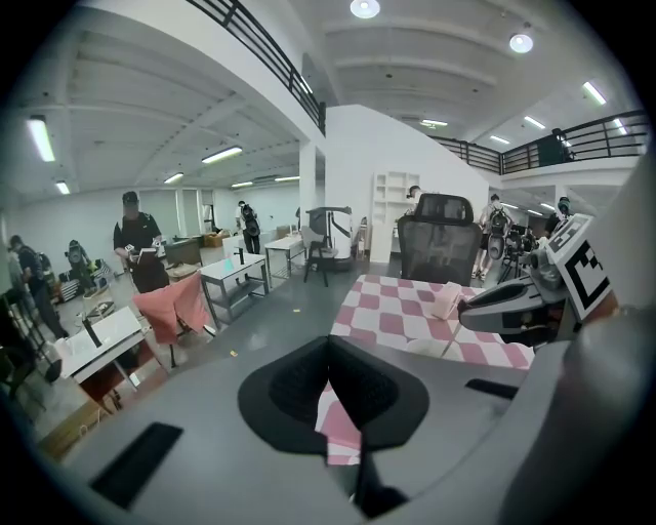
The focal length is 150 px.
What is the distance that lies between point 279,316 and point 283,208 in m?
5.782

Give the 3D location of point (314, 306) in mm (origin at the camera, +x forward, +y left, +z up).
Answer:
(1777, 147, -556)

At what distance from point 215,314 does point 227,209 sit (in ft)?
19.955

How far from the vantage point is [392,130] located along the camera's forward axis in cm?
294.8

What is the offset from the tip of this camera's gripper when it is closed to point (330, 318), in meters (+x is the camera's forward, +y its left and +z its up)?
(1.467, -0.033, -0.575)

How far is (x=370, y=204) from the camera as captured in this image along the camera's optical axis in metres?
3.536

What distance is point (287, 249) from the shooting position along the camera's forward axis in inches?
93.20

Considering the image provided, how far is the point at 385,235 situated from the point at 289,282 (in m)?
2.106

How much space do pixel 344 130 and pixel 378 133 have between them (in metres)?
0.835

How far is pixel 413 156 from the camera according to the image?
117.89 inches

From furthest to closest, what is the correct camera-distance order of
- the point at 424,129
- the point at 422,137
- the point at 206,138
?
the point at 424,129 → the point at 422,137 → the point at 206,138

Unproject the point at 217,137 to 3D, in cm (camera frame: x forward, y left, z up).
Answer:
(228.6, 220.0, 244.9)

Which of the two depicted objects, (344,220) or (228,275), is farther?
(344,220)

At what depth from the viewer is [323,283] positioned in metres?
2.333

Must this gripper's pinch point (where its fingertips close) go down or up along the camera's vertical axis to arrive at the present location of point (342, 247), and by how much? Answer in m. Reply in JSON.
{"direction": "up", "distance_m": 0.244}

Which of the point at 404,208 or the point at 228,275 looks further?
the point at 404,208

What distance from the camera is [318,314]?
163.8cm

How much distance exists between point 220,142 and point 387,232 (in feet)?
13.326

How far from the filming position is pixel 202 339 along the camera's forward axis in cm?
141.1

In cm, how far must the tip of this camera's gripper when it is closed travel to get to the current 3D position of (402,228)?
94.4

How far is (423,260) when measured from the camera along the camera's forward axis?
87.2 centimetres

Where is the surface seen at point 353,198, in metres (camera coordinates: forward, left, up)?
(3.612, -0.640, 1.467)

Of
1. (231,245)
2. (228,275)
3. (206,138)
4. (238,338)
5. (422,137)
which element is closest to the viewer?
(238,338)

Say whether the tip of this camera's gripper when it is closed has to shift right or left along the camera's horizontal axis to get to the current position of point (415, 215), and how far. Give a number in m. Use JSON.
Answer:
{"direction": "right", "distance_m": 0.528}

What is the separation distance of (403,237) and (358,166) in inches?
127.97

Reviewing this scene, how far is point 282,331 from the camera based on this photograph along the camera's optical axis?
136.4 cm

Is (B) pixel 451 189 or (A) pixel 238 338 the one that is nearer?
(A) pixel 238 338
